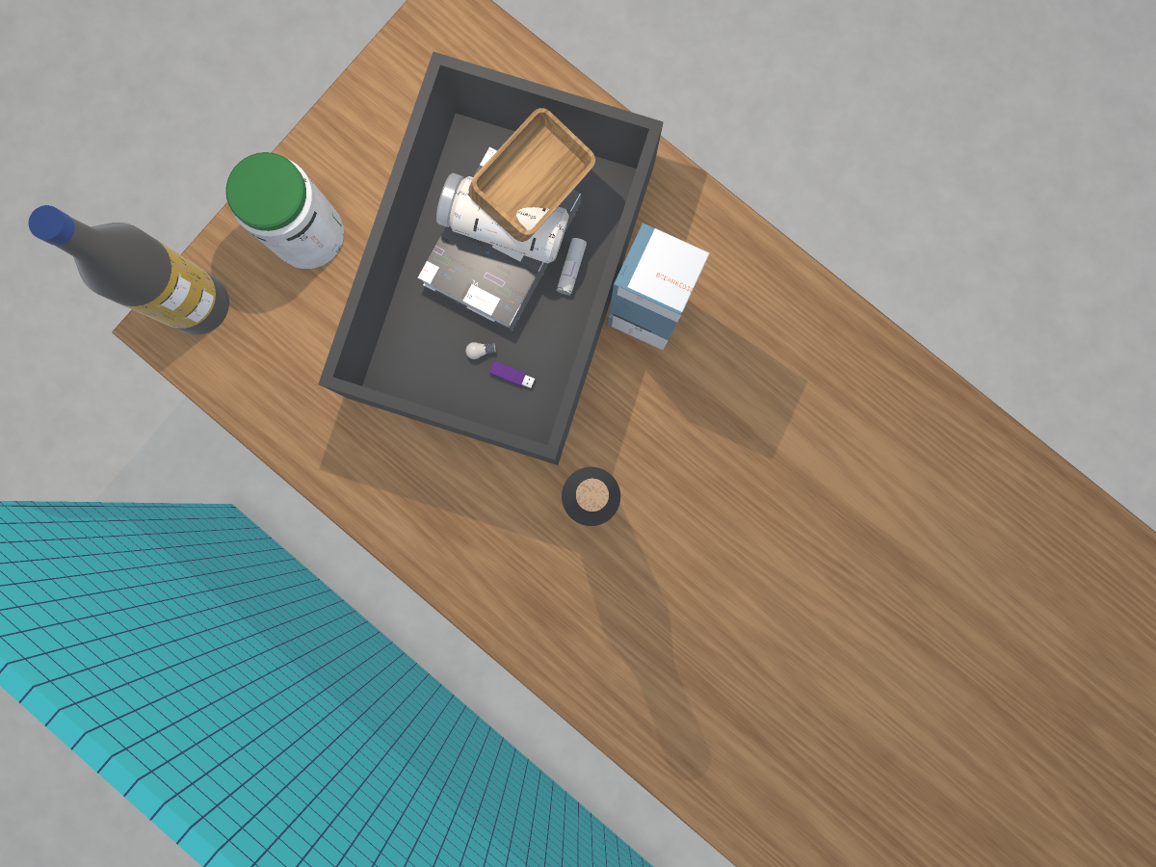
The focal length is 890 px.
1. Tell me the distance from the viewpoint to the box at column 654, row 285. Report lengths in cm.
86.3
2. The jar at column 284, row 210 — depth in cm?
91.1
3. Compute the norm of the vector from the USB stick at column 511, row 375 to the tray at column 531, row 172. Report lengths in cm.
22.8
